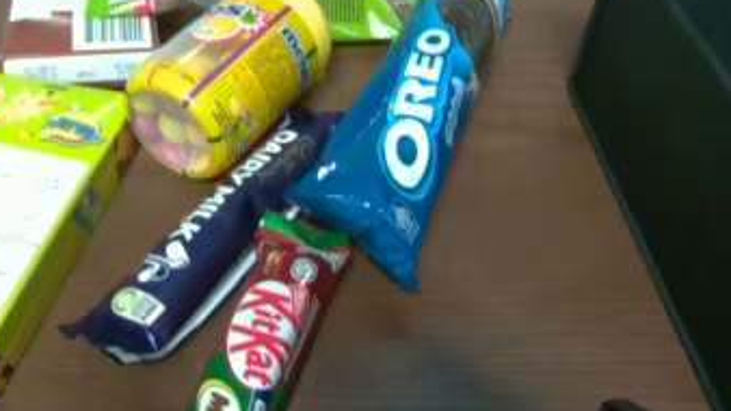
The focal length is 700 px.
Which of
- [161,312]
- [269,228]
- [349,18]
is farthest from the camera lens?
[349,18]

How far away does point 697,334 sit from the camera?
256mm

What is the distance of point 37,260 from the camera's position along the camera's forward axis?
9.51 inches

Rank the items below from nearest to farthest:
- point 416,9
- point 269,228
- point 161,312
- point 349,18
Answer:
point 161,312
point 269,228
point 416,9
point 349,18

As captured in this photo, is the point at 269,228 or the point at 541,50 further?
the point at 541,50

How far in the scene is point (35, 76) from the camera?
0.309 meters

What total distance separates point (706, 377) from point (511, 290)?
6.6 centimetres

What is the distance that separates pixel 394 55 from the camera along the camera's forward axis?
30.1 centimetres

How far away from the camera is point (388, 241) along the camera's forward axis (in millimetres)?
251

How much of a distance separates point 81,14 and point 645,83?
254mm

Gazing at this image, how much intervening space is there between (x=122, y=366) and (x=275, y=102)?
12.5 centimetres

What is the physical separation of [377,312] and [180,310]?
0.238ft

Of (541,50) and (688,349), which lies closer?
(688,349)

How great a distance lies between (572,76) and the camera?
350mm

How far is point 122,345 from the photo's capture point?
8.84 inches

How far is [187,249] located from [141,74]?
74mm

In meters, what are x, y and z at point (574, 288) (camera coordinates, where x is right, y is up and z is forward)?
(0.075, -0.031, 0.276)

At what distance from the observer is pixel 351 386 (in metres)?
0.243

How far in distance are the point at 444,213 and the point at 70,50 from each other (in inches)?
7.38

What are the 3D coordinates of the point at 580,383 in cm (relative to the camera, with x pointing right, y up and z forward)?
(7.0, -6.0, 25.0)

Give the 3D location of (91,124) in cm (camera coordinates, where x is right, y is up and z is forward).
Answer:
(-11.9, 3.5, 29.0)

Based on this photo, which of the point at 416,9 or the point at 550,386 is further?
the point at 416,9

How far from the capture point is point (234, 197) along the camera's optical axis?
10.42 inches
